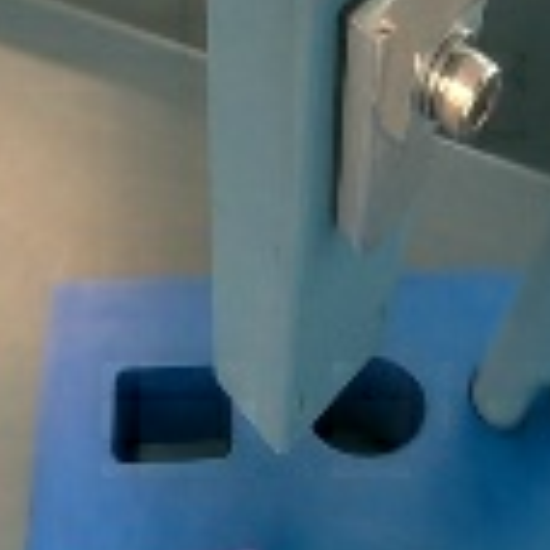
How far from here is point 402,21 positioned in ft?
0.37

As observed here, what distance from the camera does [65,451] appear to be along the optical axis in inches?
10.47

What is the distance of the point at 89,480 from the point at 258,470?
59 millimetres

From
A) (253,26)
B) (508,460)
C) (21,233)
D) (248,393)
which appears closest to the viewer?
(253,26)

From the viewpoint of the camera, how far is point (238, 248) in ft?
0.52

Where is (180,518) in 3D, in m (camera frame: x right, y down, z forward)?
(-0.032, 0.063, 0.258)

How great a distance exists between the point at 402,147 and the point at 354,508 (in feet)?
0.49

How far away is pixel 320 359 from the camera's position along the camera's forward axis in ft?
0.57

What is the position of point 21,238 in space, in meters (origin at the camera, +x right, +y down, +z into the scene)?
(-0.122, -0.013, 0.363)

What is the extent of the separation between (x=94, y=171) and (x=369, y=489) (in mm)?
196

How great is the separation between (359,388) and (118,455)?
95 millimetres

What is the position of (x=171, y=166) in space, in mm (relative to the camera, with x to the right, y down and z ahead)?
(-53, -42, 388)

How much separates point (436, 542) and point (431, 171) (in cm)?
17.7

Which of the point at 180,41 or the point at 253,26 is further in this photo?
the point at 180,41

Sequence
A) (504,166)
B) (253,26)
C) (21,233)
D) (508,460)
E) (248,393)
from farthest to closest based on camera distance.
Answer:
(504,166)
(21,233)
(508,460)
(248,393)
(253,26)

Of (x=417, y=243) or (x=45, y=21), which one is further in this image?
(x=45, y=21)

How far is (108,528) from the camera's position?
255 mm

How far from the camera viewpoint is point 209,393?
0.29 m

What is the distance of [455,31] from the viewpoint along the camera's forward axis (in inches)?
4.47

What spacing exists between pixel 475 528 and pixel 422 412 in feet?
0.13

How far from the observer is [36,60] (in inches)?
16.29

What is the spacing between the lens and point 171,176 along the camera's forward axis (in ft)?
1.26

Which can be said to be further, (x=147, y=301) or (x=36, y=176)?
(x=36, y=176)
